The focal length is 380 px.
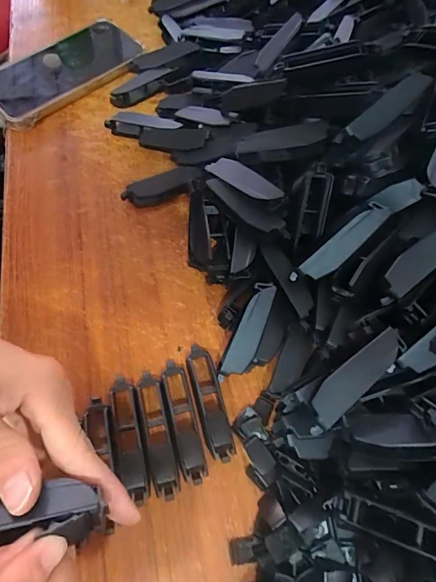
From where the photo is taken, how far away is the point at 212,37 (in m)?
0.379

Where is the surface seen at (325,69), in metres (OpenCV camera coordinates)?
(0.078, -0.163, 0.279)

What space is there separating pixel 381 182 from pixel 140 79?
0.870 ft

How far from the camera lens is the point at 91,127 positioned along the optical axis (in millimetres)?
357

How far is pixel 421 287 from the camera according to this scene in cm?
24.7

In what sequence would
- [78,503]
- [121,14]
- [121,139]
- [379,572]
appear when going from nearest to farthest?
[78,503] < [379,572] < [121,139] < [121,14]

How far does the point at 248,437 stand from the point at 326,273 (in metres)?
0.121

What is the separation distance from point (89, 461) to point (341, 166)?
23.8 cm

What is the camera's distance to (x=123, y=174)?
33.9 cm

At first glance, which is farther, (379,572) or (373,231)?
(373,231)

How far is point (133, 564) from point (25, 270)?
0.215m

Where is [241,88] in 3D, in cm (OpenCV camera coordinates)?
(2.0, -17.4, 32.0)

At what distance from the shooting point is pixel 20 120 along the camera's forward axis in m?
0.337

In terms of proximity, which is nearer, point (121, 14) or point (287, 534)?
point (287, 534)

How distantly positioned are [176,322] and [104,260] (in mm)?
80

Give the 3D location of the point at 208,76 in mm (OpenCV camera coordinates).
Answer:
(-10, -208, 359)

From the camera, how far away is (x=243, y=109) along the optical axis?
1.063 feet

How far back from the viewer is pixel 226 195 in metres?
0.281

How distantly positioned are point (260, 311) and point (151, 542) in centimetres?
15.6

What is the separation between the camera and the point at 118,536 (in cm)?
23.1

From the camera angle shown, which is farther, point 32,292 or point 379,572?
point 32,292

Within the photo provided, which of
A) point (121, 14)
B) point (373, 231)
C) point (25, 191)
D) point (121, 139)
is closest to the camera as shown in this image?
point (373, 231)

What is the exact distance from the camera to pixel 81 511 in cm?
15.6
